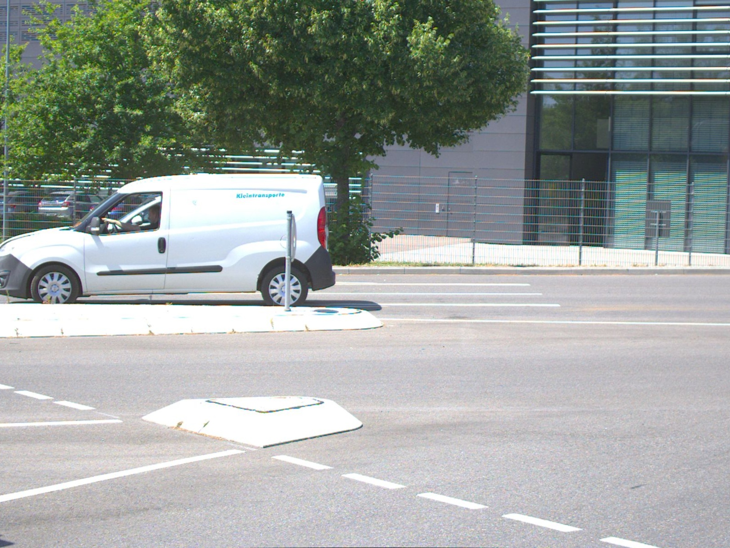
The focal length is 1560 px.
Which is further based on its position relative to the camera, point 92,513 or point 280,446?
point 280,446

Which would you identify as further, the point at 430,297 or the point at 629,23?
the point at 629,23

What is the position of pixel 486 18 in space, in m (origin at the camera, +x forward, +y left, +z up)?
(29.67, -2.31, 4.82)

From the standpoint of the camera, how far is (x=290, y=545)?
303 inches

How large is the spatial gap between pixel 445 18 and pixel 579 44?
992 inches

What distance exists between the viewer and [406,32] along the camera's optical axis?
28.4 m

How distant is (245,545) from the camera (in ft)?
24.9

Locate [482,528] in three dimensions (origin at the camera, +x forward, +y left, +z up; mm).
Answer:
(8213, -614, -1326)

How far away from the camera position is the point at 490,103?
31.0 metres

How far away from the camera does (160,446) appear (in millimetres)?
10569

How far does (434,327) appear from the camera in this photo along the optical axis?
19.6 m

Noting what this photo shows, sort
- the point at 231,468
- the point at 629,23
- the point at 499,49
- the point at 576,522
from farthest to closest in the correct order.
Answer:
the point at 629,23, the point at 499,49, the point at 231,468, the point at 576,522

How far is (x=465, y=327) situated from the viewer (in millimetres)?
19690

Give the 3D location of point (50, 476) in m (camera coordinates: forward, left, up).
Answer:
(9.40, 1.89, -1.21)

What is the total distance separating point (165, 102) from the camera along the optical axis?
1545 inches

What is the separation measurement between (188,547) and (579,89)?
48490mm

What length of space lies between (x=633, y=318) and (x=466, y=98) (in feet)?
30.1

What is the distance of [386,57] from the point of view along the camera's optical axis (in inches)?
1123

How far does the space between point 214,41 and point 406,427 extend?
18.4m

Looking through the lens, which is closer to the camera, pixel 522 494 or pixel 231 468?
pixel 522 494

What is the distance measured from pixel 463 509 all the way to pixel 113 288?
13071mm

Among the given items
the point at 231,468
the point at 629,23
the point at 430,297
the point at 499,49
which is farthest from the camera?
the point at 629,23

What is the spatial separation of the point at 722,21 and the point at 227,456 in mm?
44946
